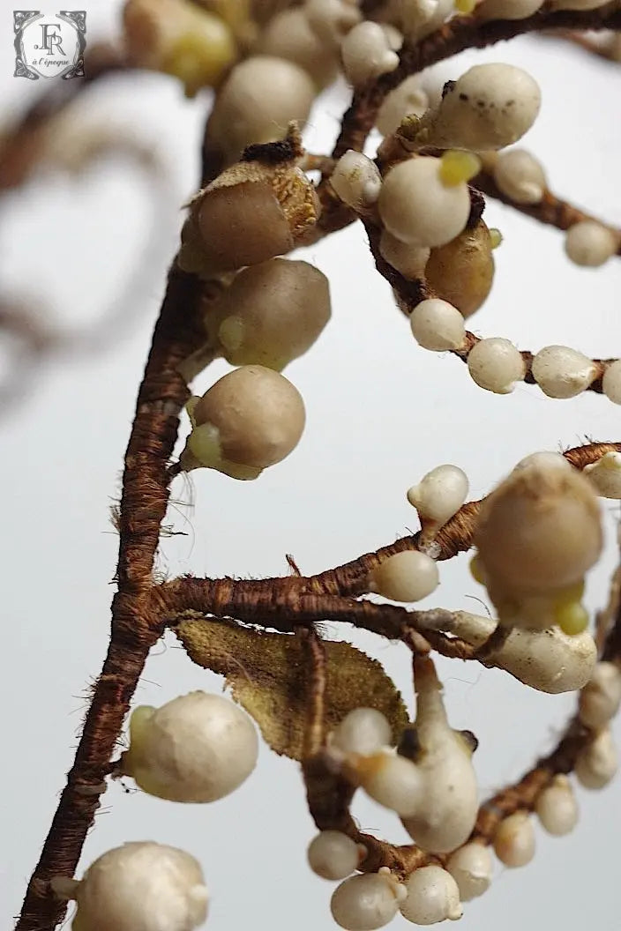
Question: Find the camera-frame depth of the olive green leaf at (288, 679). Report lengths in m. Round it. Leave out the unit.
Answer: 0.10

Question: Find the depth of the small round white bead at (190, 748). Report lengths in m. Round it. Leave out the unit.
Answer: 0.09

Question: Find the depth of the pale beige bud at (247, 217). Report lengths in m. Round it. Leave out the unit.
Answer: 0.10

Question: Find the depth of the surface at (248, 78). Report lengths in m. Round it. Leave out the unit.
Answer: 0.11

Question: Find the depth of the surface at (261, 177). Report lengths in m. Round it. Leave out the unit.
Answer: 0.10

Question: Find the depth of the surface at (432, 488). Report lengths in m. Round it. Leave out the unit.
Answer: 0.10

